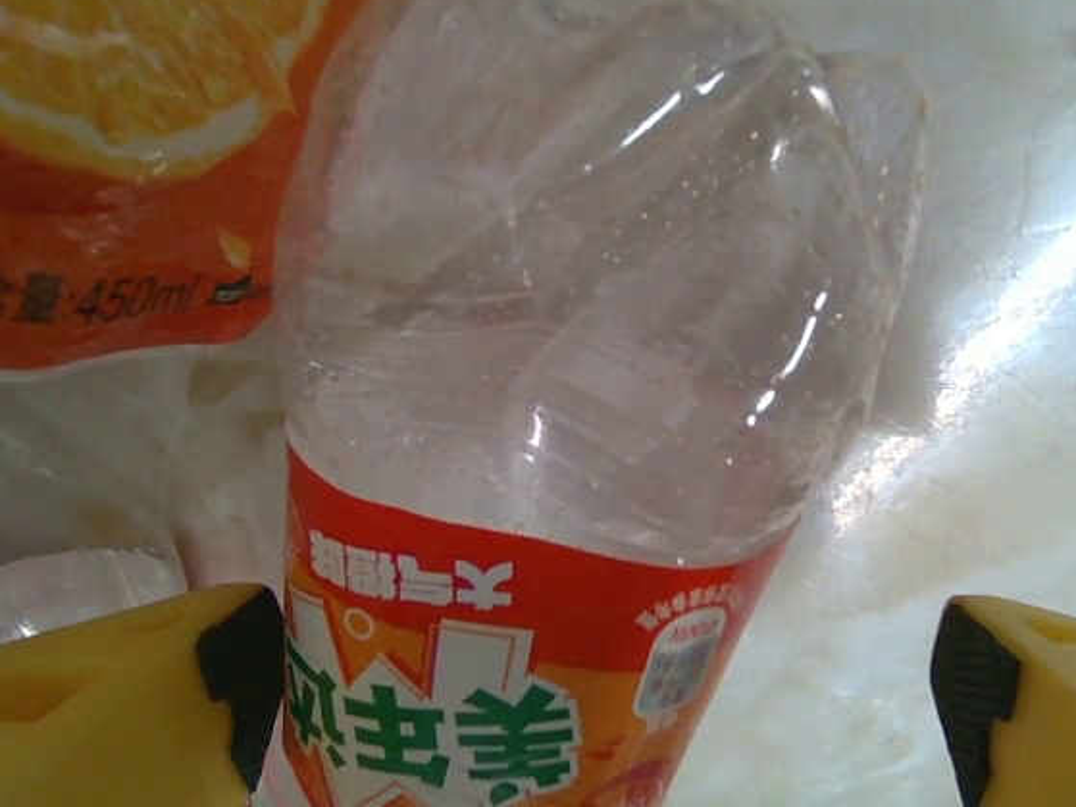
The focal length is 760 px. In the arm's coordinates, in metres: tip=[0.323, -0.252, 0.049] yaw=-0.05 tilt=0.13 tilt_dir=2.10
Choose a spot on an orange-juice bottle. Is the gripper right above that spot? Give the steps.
Orange-juice bottle: at (137, 93)
Where the gripper would land: (609, 627)
Error right in the image: about -0.035 m
Error up in the image: about 0.062 m
Image right, in the arm's axes = (cos(yaw), sin(yaw)) = (cos(-0.05), sin(-0.05)) = (0.999, -0.050)
Image up, in the arm's axes = (-sin(yaw), cos(yaw)) = (0.050, 0.999)
Move = error right * image right + error up * image up = -0.035 * (0.999, -0.050) + 0.062 * (0.050, 0.999) = (-0.032, 0.064) m
New position = tip + move = (0.323, -0.252) + (-0.032, 0.064) = (0.291, -0.188) m
Length of the move = sqrt((-0.032)^2 + 0.064^2) = 0.072 m
Lined up (within 0.02 m)? 0.072 >= 0.02, so no
